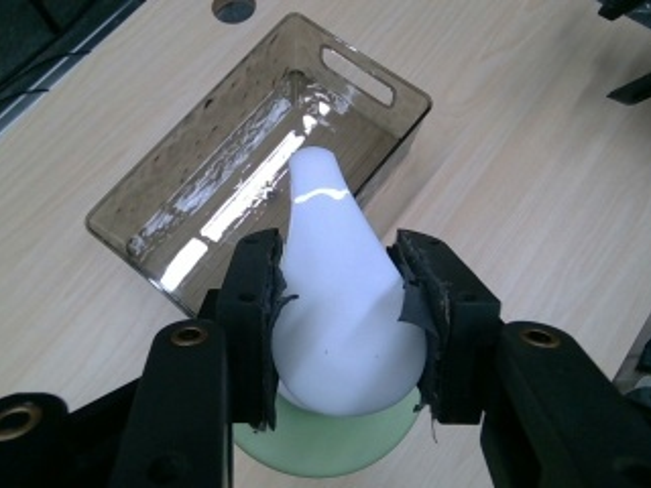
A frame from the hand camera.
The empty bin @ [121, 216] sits 367 millimetres from the camera.
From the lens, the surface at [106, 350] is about 377 millimetres away.
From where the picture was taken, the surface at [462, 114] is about 459 millimetres away.
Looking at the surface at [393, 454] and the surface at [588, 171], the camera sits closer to the surface at [393, 454].
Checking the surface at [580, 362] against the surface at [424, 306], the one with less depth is the surface at [580, 362].
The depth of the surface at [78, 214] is 412 millimetres.
